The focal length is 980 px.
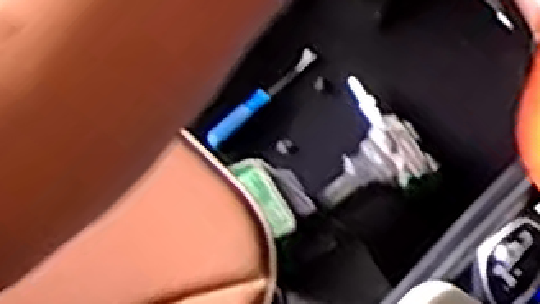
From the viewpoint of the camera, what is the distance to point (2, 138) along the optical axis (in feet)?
0.895

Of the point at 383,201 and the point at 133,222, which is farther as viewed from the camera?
the point at 383,201

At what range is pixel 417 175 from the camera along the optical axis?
114.5 centimetres

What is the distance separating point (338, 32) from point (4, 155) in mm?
1063

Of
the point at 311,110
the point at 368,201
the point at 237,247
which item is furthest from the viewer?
the point at 311,110

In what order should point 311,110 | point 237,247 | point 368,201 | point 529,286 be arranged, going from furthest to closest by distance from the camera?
point 311,110, point 368,201, point 237,247, point 529,286

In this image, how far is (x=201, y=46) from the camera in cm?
24.4

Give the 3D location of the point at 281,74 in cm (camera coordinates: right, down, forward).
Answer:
(1.5, -10.0, 127.0)

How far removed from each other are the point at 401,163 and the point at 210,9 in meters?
0.939

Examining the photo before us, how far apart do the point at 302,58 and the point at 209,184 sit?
0.578m

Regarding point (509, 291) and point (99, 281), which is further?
point (99, 281)

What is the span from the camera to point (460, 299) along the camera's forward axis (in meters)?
0.616

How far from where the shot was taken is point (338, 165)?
1173mm

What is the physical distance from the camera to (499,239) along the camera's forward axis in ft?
2.049

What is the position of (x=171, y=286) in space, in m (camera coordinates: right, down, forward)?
(-0.073, 0.100, 0.747)

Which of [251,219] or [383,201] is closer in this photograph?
[251,219]

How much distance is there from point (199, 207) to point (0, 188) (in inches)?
17.93

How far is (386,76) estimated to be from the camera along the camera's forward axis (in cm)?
136.3

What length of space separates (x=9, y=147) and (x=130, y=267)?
0.488 meters

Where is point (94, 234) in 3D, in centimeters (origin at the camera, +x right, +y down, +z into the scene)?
(-13.3, 6.2, 75.9)

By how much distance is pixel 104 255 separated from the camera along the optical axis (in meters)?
0.758

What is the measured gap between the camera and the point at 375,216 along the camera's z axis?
1.179 meters
